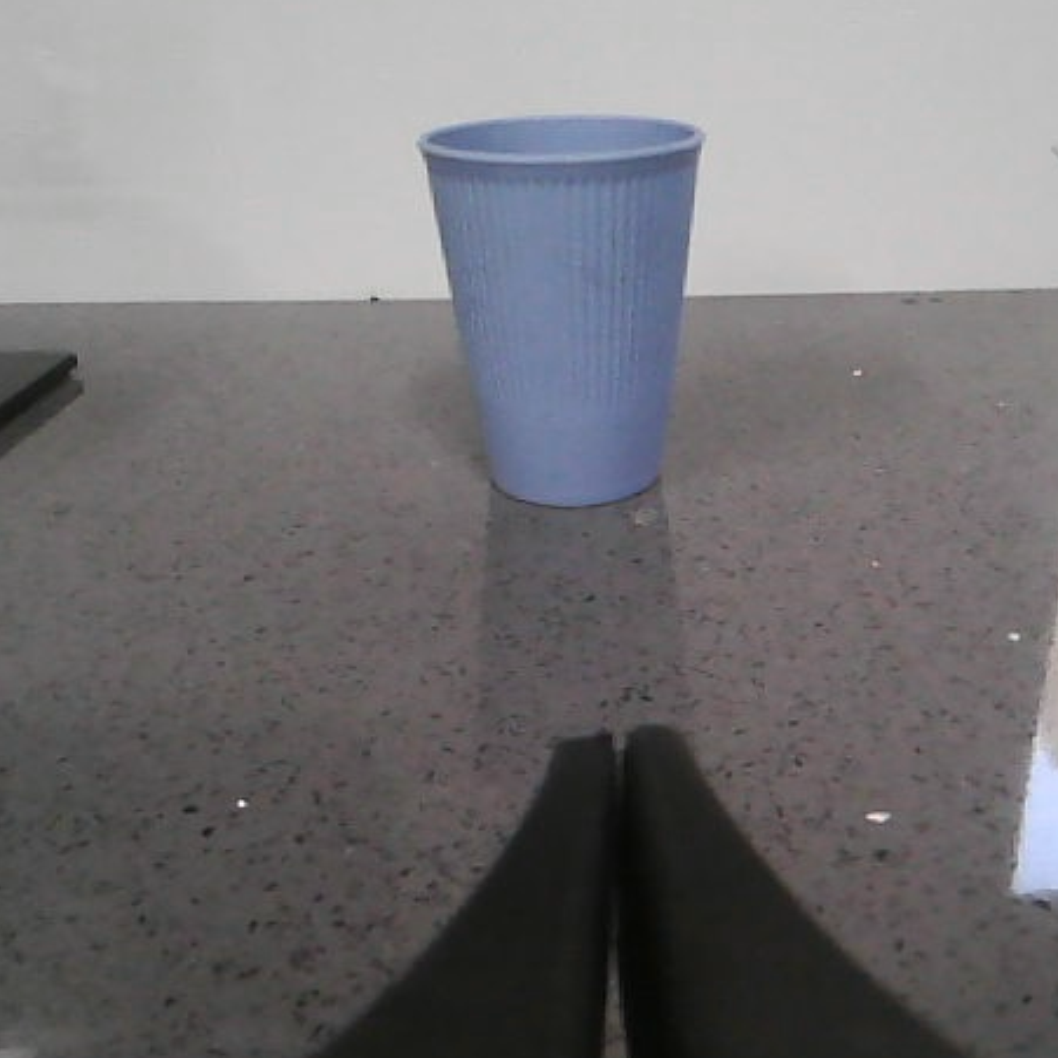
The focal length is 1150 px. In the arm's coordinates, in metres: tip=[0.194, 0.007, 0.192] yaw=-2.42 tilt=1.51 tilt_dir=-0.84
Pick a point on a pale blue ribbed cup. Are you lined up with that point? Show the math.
Pale blue ribbed cup: pixel (564, 310)
Spot straight below the gripper: below the picture
Error right in the picture ≈ -0.015 m
Error up in the picture ≈ 0.212 m
Picture right, in the arm's axes = (cos(yaw), sin(yaw)) = (cos(-2.42), sin(-2.42)) = (-0.751, -0.661)
Picture up, in the arm's axes = (-sin(yaw), cos(yaw)) = (0.661, -0.751)
Move = error right * picture right + error up * picture up = -0.015 * (-0.751, -0.661) + 0.212 * (0.661, -0.751) = (0.151, -0.149) m
Target = tip + move = (0.194, 0.007) + (0.151, -0.149) = (0.345, -0.142) m
Length of the move = sqrt(0.151^2 + (-0.149)^2) = 0.212 m
Lined up (within 0.02 m)? 0.212 >= 0.02, so no
